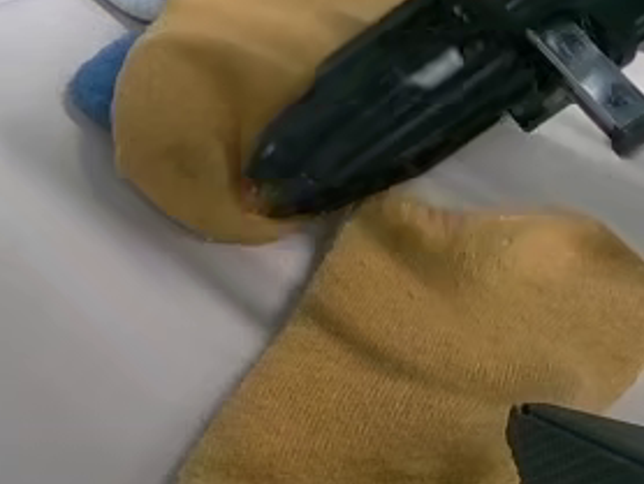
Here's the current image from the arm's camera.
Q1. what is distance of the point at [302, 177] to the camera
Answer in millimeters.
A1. 252 mm.

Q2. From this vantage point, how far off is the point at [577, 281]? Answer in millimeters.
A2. 259 mm.

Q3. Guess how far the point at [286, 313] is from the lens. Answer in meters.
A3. 0.232 m.

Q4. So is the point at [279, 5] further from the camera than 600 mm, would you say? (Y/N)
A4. N.

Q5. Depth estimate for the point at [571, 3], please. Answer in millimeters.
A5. 245 mm.

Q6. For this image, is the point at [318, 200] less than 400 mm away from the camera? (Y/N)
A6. Y.

